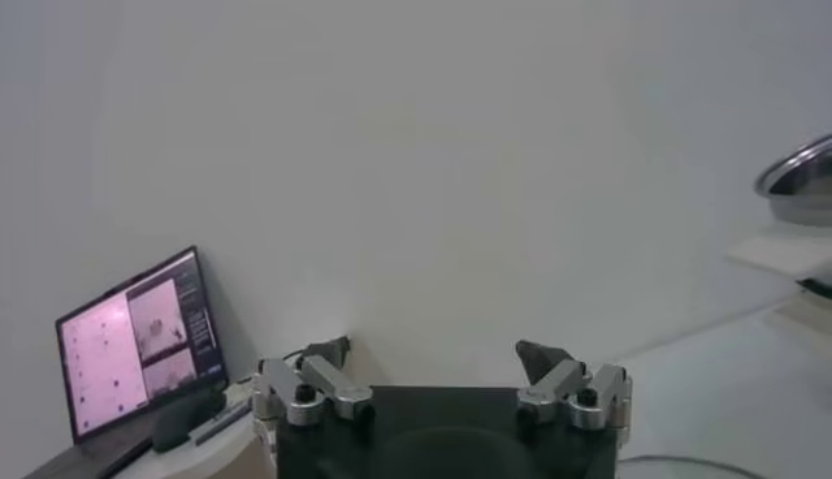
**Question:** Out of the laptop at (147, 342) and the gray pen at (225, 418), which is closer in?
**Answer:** the gray pen

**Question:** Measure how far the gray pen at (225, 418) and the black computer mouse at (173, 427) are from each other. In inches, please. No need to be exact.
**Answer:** about 3 inches

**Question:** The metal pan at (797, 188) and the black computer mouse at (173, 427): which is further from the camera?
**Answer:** the black computer mouse

